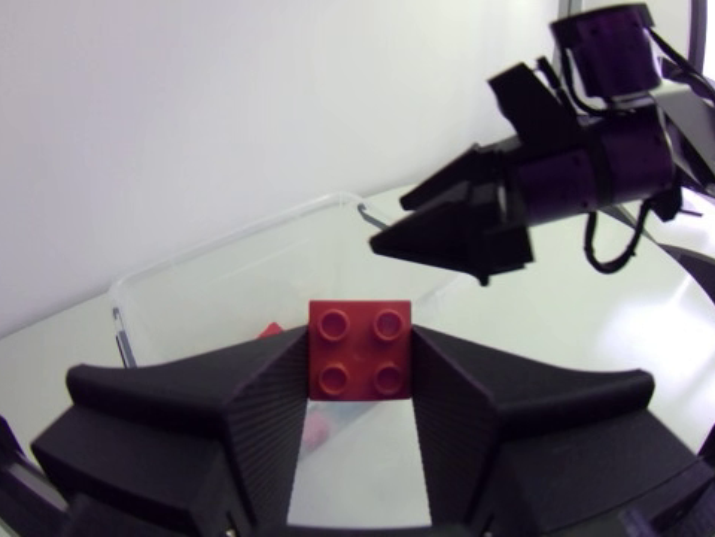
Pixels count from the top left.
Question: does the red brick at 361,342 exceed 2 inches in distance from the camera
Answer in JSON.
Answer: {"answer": true}

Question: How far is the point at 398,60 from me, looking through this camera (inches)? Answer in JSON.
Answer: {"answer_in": 24.9}

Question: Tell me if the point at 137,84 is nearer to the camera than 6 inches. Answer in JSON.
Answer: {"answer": false}

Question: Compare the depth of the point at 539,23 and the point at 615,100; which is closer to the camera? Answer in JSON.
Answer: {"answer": "point at 615,100"}

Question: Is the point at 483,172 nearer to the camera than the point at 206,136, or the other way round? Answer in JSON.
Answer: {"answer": "point at 483,172"}

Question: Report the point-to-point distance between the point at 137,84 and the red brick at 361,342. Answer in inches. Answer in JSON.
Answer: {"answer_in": 19.8}

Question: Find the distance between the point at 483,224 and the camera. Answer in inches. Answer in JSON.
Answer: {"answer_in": 6.3}

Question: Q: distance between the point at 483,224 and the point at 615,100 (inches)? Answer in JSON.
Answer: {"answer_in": 4.6}

